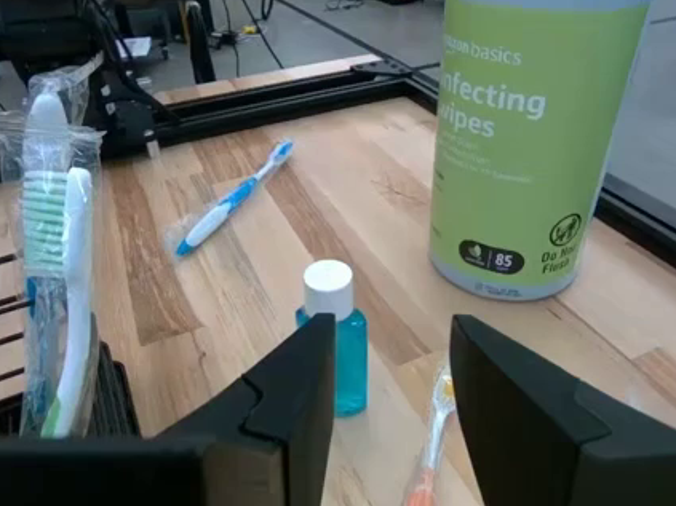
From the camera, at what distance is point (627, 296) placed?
1.137 feet

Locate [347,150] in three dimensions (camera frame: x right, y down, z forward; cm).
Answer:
(1.0, -10.6, 53.7)

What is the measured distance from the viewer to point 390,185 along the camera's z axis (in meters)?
0.476

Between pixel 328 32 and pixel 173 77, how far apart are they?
1454 mm

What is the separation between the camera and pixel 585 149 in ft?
0.918

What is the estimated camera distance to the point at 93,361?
15.8 cm

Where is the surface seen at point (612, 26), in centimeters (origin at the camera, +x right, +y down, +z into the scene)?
(13.0, -10.7, 24.1)

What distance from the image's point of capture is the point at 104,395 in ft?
0.910

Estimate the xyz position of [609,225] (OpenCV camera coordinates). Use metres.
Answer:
(0.218, -0.022, 0.412)

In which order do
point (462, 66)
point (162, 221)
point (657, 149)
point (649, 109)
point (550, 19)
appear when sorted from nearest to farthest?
point (550, 19) → point (462, 66) → point (162, 221) → point (657, 149) → point (649, 109)

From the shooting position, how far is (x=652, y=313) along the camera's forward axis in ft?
1.093

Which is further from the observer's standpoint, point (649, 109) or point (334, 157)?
point (649, 109)

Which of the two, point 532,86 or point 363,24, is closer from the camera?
point 532,86

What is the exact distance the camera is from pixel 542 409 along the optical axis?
6.5cm

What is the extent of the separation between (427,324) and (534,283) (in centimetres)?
7.4

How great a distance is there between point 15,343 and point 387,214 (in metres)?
0.286

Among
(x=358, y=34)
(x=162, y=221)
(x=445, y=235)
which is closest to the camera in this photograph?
(x=445, y=235)

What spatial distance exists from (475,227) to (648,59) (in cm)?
379.2

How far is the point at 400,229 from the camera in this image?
1.383ft

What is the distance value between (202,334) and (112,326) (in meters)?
0.063

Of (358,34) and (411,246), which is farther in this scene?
(358,34)

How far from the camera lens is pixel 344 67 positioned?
0.710 m

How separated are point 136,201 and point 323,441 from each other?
0.433 meters
